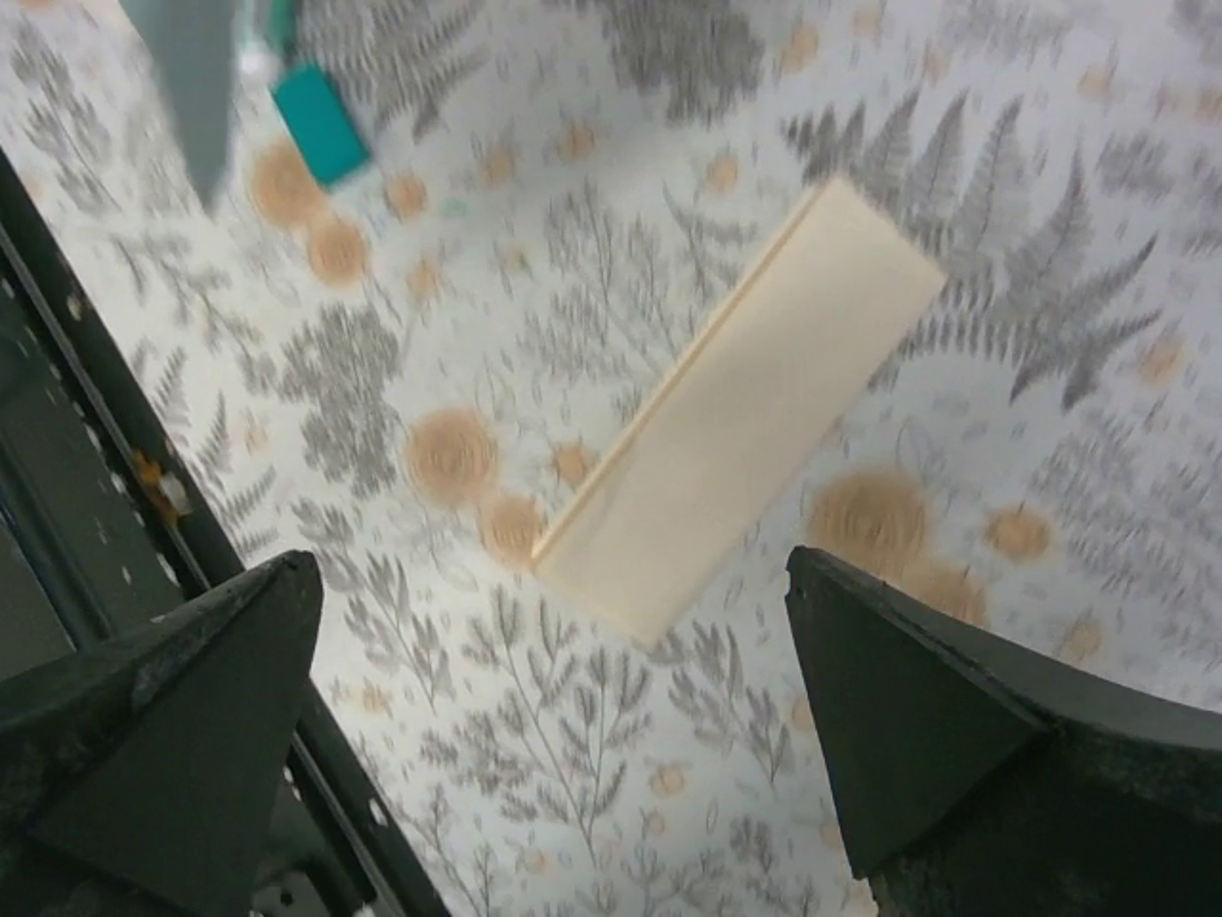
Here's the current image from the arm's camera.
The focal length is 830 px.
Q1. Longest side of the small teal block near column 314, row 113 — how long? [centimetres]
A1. 5 cm.

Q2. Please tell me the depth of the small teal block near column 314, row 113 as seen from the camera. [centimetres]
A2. 36 cm.

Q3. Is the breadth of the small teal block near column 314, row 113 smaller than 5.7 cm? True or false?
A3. True.

